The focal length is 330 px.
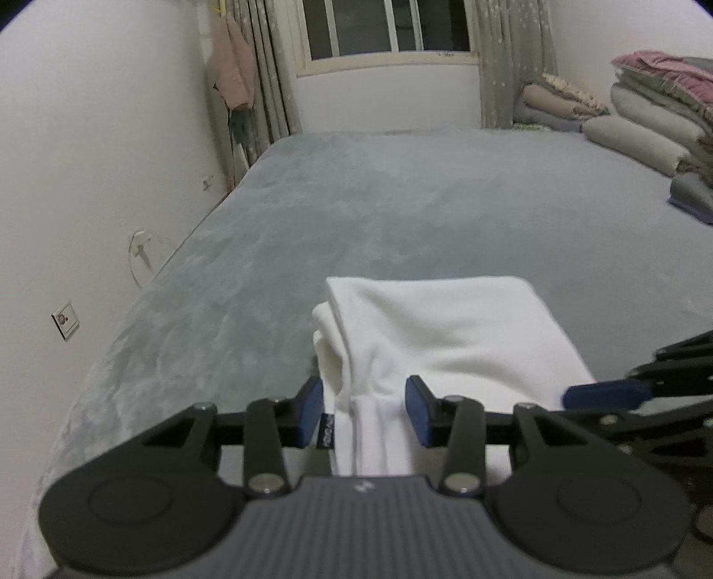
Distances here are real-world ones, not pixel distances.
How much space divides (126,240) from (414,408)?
136.5cm

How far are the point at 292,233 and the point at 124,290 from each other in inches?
39.13

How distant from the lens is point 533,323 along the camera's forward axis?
20.4cm

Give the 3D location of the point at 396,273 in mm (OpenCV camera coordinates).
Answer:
(32, -35, 334)

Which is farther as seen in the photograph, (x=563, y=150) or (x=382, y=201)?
(x=563, y=150)

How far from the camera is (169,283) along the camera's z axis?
13.94 inches

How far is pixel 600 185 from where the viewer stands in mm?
563

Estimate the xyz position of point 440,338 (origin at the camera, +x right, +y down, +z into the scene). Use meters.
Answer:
(0.044, 0.018, 0.187)

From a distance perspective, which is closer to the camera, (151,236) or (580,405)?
(580,405)

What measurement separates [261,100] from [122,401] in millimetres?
2297

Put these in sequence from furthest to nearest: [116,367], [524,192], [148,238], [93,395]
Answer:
[148,238] → [524,192] → [116,367] → [93,395]

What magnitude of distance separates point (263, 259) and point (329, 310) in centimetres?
21.2

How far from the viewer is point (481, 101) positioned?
84.29 inches

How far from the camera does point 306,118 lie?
213.7 centimetres

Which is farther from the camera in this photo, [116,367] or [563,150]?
[563,150]

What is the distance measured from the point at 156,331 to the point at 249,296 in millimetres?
103

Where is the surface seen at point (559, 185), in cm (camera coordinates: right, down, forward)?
(39.1, -24.6, 55.3)

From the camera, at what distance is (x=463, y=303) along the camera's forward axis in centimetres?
20.0

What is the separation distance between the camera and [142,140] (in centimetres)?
112.9

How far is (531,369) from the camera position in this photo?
0.179m

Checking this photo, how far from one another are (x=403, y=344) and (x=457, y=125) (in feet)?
8.627

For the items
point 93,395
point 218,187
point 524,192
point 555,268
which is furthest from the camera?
point 218,187

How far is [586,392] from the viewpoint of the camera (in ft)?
0.533
